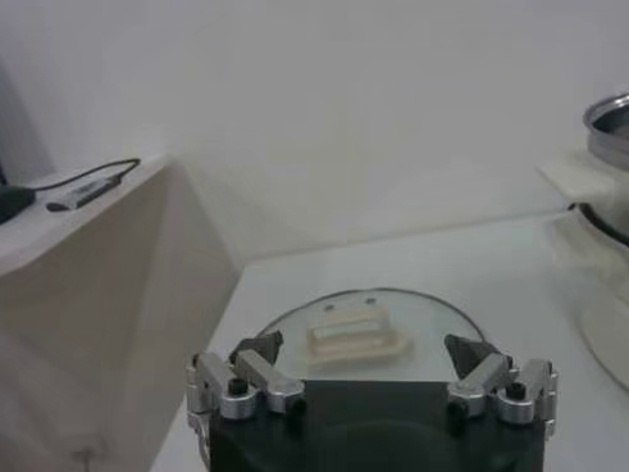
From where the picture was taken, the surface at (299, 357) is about 44 centimetres away.
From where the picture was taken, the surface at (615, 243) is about 29 centimetres away.
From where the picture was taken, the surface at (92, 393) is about 91 centimetres away.
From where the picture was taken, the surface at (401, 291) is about 54 centimetres away.
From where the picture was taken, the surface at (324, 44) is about 58 centimetres away.
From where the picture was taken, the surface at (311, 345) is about 43 centimetres away.
